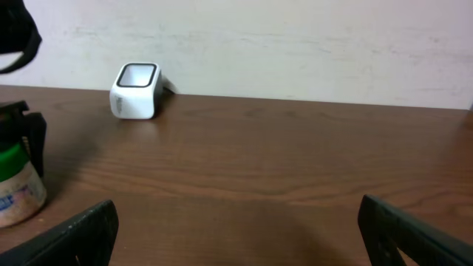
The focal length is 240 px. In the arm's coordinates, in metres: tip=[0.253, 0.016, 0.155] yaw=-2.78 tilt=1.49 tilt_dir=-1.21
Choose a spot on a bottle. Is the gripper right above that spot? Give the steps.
Bottle: pixel (15, 188)
Going straight down, the gripper lands: below the picture
Offset right in the picture ~ -0.235 m
Offset up in the picture ~ 0.126 m
Picture right, in the arm's axes = (cos(yaw), sin(yaw)) = (cos(-2.78), sin(-2.78)) = (-0.935, -0.354)
Picture up, in the arm's axes = (-sin(yaw), cos(yaw)) = (0.354, -0.935)
Move = offset right * picture right + offset up * picture up = -0.235 * (-0.935, -0.354) + 0.126 * (0.354, -0.935) = (0.264, -0.035) m
Goal = tip + move = (0.253, 0.016) + (0.264, -0.035) = (0.517, -0.019) m
Distance to move = sqrt(0.264**2 + (-0.035)**2) = 0.266 m
Lined up (within 0.02 m)? 0.266 >= 0.02, so no
